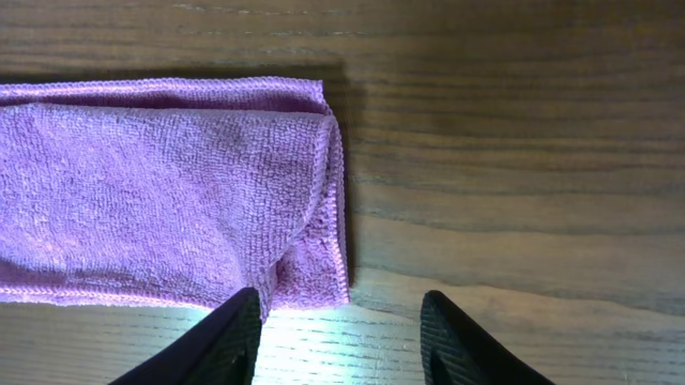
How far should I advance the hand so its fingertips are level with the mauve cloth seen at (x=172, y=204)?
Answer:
The mauve cloth seen at (x=172, y=204) is 2.3 inches ahead.
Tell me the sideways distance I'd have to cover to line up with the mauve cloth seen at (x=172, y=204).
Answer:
2.8 inches left.
